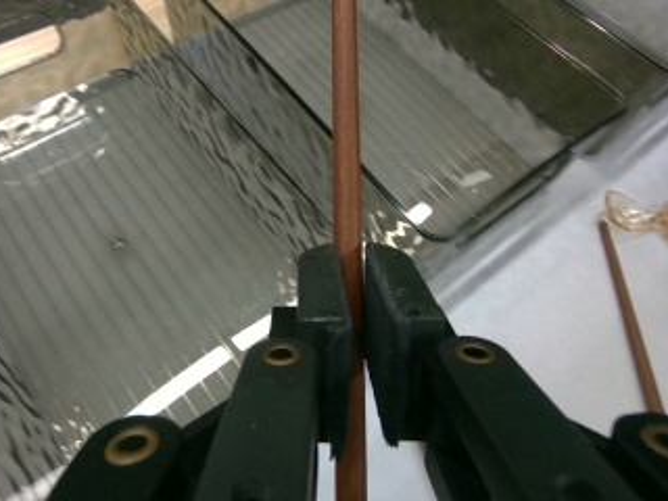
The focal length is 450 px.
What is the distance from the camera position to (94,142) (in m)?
0.286

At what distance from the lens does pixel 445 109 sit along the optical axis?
337mm

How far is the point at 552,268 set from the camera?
287 mm

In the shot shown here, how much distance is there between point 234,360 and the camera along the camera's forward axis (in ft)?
0.773

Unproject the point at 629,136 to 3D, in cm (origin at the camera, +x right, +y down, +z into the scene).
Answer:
(22.1, -8.5, 34.7)

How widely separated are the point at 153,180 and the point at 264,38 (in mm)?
153

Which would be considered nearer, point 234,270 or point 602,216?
point 234,270

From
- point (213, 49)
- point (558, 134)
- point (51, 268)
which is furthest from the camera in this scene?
point (558, 134)

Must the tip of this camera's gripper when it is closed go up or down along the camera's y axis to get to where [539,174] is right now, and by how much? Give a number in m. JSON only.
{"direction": "up", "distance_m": 0.044}

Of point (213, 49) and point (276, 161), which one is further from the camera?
point (213, 49)

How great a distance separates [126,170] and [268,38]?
0.515ft

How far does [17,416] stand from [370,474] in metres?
0.163

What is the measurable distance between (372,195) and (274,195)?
0.050 metres

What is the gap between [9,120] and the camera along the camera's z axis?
287 millimetres

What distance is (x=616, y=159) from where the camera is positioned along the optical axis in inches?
13.22

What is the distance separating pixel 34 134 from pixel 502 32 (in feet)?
1.005

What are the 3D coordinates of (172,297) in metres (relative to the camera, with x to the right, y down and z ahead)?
(-0.090, 0.026, 0.247)

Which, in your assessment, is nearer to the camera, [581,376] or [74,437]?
[74,437]

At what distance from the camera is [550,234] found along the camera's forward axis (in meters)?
0.298

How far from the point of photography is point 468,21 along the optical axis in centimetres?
30.1

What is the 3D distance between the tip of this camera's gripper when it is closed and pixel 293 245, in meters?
0.139

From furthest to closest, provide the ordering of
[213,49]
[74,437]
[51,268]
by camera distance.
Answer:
[213,49]
[51,268]
[74,437]

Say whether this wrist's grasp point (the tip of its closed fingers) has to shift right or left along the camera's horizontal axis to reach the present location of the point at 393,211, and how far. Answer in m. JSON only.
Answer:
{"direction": "right", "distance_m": 0.022}

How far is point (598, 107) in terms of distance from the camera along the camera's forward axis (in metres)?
0.263

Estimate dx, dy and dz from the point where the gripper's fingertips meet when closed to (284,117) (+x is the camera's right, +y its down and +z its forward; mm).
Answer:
(-32, -78, 131)

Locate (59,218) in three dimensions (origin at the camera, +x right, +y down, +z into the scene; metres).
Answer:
(-0.164, -0.019, 0.260)

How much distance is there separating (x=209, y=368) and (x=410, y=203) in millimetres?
159
